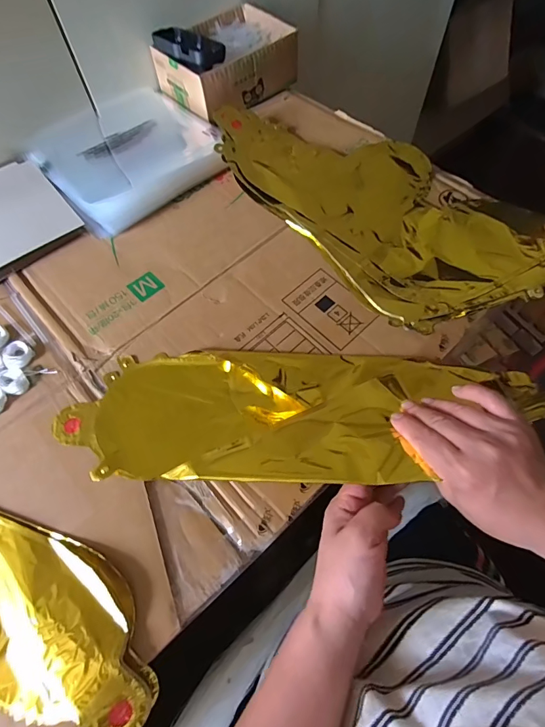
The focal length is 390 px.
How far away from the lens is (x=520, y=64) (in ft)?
5.599

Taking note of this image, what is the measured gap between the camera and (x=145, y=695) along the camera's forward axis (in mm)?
289

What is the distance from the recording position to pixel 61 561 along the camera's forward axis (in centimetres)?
32.3

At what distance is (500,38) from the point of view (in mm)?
1257

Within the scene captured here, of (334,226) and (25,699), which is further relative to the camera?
(334,226)

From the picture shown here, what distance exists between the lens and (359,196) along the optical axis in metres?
0.503

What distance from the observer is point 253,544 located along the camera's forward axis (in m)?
0.342

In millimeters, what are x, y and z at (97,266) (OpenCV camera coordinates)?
(-215, -119, 486)

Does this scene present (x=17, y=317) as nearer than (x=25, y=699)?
No

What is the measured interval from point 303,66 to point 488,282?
2.126 feet

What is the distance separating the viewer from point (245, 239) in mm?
490

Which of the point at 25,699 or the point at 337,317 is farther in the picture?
the point at 337,317

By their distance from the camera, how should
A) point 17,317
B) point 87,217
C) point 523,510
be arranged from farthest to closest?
point 87,217 → point 17,317 → point 523,510

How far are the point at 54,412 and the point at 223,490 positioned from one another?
188 mm

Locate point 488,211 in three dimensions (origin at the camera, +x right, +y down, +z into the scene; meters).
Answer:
(0.278, -0.196, 0.508)

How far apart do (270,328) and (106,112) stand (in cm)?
46.9

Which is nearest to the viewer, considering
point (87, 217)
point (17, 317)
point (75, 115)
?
point (17, 317)

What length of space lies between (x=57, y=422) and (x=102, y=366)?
0.229ft

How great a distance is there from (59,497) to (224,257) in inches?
12.14

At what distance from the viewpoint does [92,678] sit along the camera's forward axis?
28.4cm

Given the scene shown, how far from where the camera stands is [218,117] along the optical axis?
546 mm

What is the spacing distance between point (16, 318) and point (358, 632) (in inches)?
18.27

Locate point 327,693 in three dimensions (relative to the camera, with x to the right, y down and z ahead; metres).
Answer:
(0.039, 0.231, 0.277)
